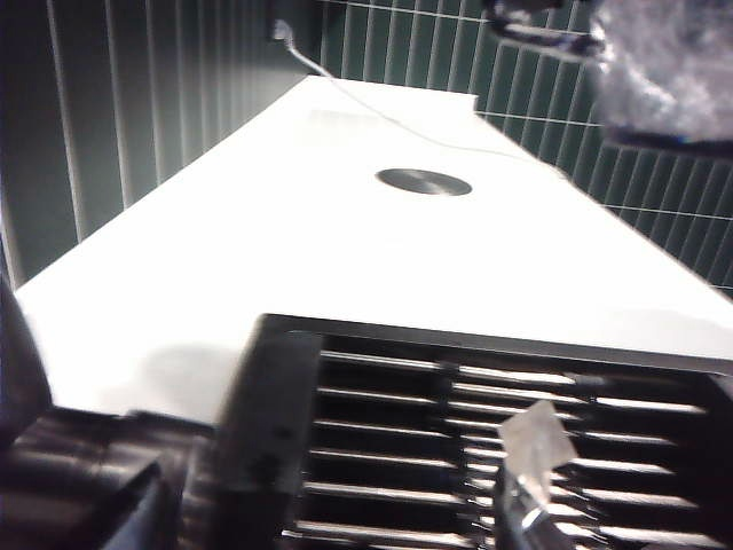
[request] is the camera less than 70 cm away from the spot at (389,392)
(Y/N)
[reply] Y
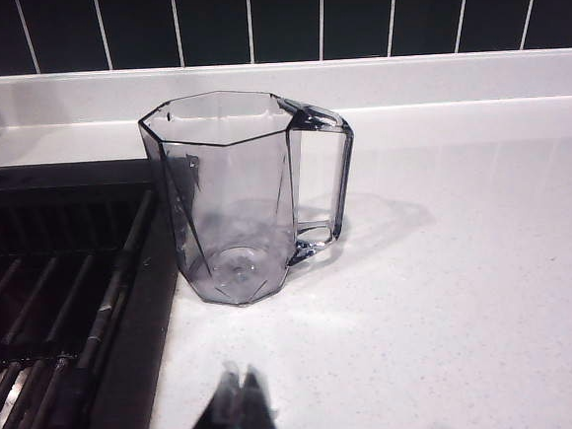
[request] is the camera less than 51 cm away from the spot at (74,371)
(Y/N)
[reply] Y
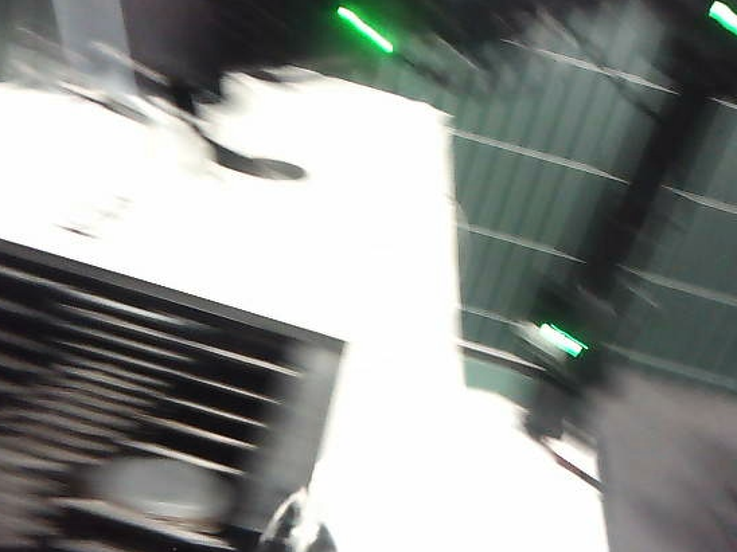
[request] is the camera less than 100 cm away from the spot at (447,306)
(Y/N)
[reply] Y
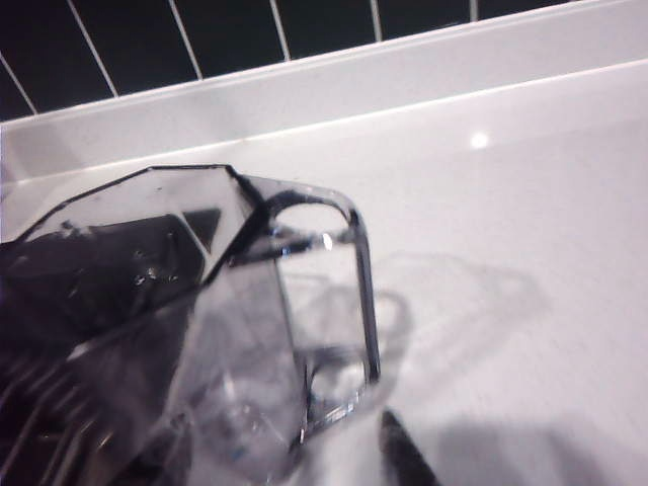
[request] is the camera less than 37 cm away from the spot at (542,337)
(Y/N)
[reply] Y
